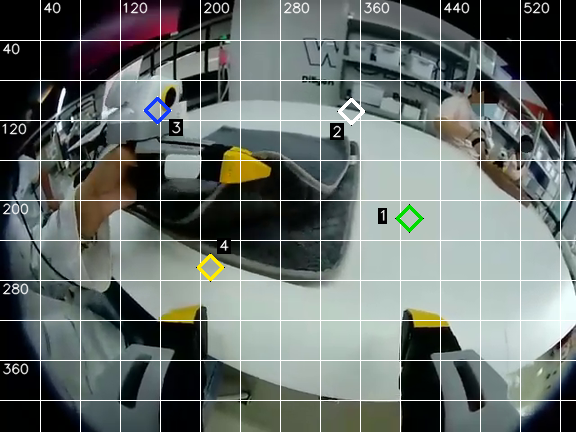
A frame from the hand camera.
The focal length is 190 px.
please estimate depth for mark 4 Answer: 16.8 cm
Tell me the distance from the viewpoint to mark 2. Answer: 90.8 cm
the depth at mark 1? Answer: 24.1 cm
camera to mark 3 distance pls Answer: 11.9 cm
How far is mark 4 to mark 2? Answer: 107.4 cm
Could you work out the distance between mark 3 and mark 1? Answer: 33.2 cm
